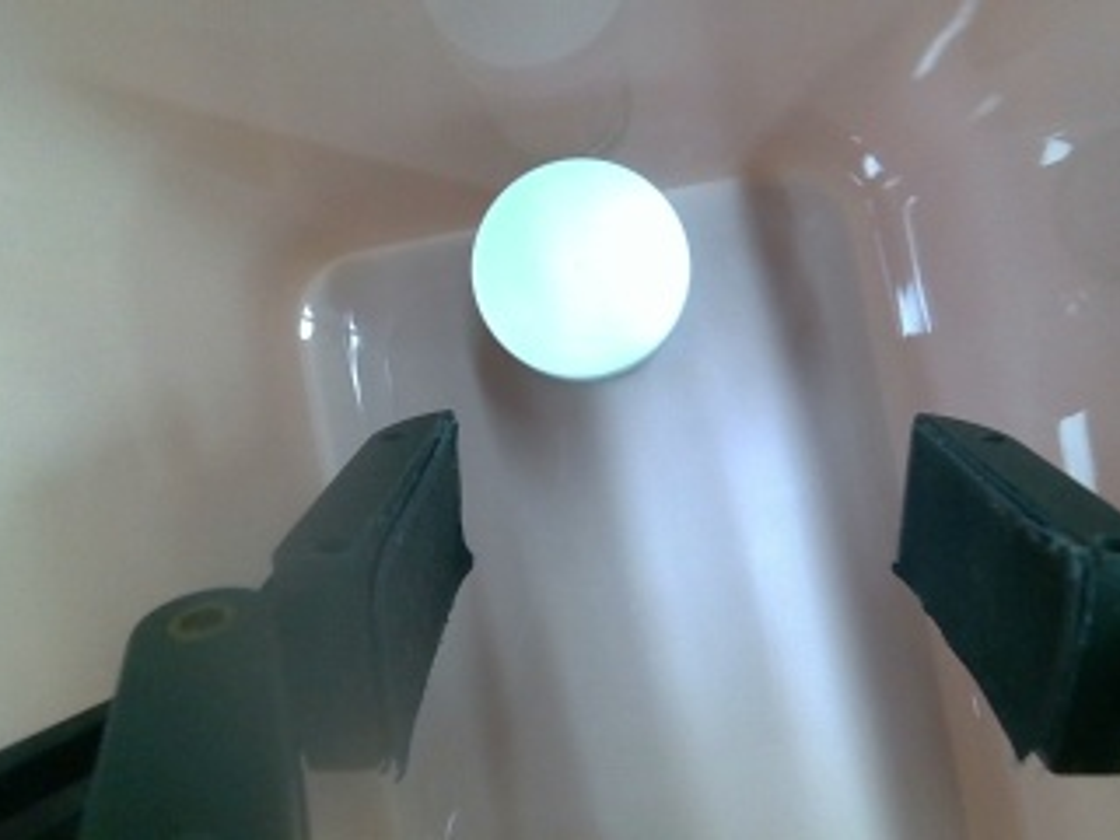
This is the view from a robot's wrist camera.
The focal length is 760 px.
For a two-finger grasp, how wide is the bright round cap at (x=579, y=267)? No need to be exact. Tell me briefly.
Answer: Roughly 4 centimetres.
